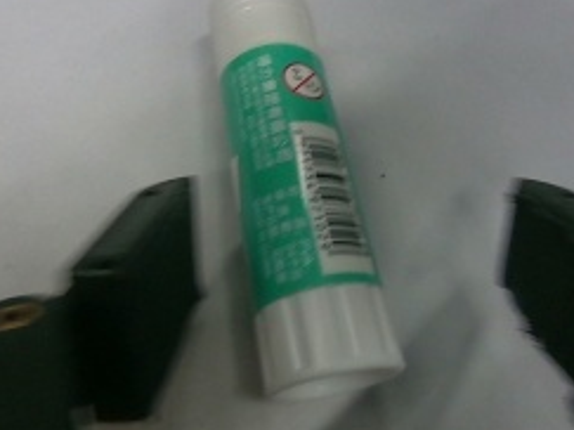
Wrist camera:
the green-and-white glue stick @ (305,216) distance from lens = 9.4 centimeters
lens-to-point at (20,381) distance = 5.6 centimeters
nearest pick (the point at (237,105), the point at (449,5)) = The point at (237,105)
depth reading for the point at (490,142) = 13.9 centimeters
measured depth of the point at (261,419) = 10.1 centimeters
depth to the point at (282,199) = 9.6 centimeters
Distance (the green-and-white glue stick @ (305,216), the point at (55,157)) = 6.8 centimeters
